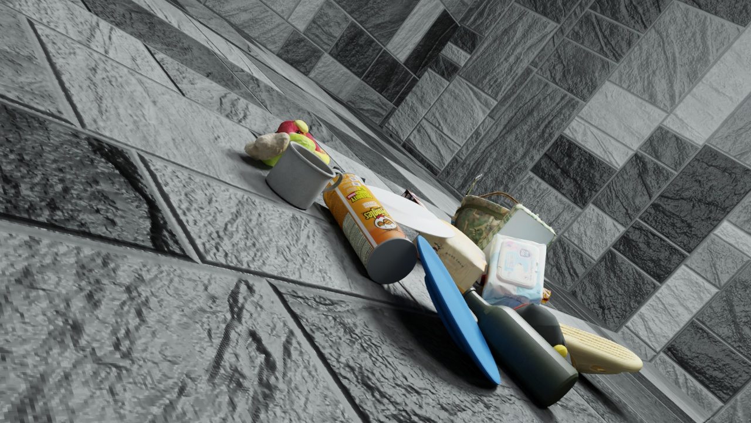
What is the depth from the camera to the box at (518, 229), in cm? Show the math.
Edges: (528, 209), (485, 254)
Physical span parallel to the image plane ≈ 14.4 cm
Span in the image = √((528 - 485)² + (254 - 209)²) = 62 px
Focal length ≈ 540 px
Distance from the camera = focal length × physical span / span in the image = 540 × 14.4 / 62 = 125.4 cm
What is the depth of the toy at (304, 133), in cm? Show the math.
Edges: (279, 126), (330, 158)
Physical span parallel to the image plane ≈ 12.1 cm
Span in the image = √((330 - 279)² + (158 - 126)²) = 60 px
Distance from the camera = focal length × physical span / span in the image = 540 × 12.1 / 60 = 108.9 cm
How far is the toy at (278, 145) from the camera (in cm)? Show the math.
Edges: (250, 157), (306, 136)
Physical span parallel to the image plane ≈ 9.4 cm
Span in the image = √((306 - 250)² + (157 - 136)²) = 60 px
Distance from the camera = focal length × physical span / span in the image = 540 × 9.4 / 60 = 84.6 cm
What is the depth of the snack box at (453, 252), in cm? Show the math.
Edges: (440, 220), (480, 277)
Physical span parallel to the image plane ≈ 14.6 cm
Span in the image = √((480 - 440)² + (277 - 220)²) = 70 px
Distance from the camera = focal length × physical span / span in the image = 540 × 14.6 / 70 = 112.6 cm
